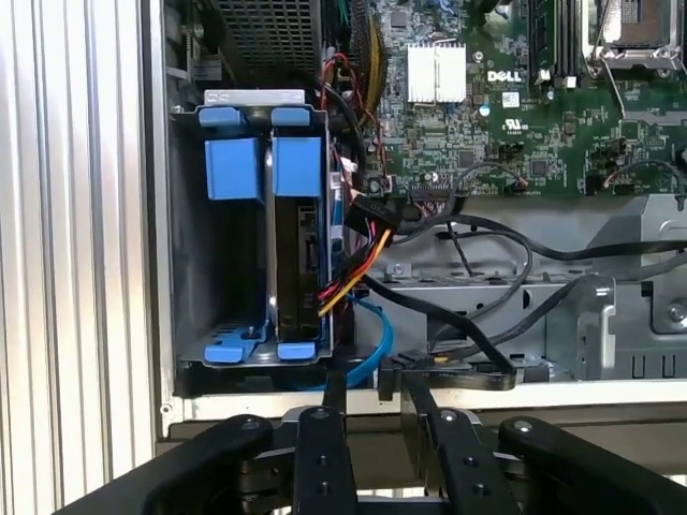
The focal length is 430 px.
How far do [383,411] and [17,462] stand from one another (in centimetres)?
34.1

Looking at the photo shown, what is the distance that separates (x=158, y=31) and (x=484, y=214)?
0.855 feet

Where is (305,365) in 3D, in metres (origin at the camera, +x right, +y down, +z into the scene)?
(-0.018, 0.047, 0.194)

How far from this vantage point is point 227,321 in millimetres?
278

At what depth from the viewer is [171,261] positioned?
0.600 feet

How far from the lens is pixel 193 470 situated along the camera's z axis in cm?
8.6

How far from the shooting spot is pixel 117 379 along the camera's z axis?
0.345 meters

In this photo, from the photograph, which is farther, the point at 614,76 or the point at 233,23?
the point at 614,76

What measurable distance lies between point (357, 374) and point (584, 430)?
0.335 ft

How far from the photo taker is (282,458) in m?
0.098

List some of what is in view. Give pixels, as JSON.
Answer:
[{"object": "blue cable", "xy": [386, 339]}]

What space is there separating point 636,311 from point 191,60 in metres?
0.284

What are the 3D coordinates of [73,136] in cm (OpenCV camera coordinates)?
(-21.7, -10.1, 33.6)

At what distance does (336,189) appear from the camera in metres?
0.268

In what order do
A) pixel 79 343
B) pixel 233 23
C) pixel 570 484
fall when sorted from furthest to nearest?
pixel 79 343 → pixel 233 23 → pixel 570 484

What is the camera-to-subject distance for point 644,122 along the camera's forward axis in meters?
0.335

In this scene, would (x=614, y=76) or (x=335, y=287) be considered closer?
(x=335, y=287)

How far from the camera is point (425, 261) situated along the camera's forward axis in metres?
0.343
